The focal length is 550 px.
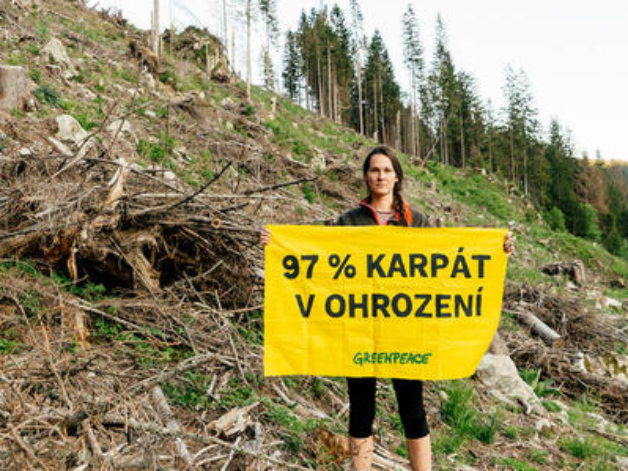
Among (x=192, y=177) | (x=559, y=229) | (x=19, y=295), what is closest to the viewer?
(x=19, y=295)

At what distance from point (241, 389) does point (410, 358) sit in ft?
5.45

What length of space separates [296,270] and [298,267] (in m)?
0.02

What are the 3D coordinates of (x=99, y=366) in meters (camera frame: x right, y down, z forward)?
(-1.61, 0.99, 4.11)

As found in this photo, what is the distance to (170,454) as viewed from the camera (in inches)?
132

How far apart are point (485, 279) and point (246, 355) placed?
226 centimetres

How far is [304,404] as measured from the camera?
4.76 metres

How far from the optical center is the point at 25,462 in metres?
2.47

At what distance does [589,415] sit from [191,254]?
5.41 m

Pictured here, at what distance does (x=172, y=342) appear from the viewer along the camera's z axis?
4.81 metres

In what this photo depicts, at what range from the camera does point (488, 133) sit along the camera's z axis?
68733 millimetres

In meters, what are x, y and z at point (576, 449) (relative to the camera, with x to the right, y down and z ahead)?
(2.67, 2.18, 5.39)

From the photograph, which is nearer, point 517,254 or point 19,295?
point 19,295

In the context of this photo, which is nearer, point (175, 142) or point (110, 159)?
point (110, 159)

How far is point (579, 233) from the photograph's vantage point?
6271 centimetres

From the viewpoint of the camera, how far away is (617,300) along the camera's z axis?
1655 centimetres

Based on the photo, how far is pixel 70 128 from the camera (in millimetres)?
9172

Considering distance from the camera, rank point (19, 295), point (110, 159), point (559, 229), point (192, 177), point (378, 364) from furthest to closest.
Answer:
point (559, 229), point (192, 177), point (110, 159), point (19, 295), point (378, 364)

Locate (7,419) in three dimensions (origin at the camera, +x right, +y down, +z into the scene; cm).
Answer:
(-137, 83, 244)

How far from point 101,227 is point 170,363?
1.49m

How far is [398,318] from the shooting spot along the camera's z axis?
3.60 m

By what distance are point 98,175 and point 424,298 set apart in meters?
3.53

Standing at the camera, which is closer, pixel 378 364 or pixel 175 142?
pixel 378 364
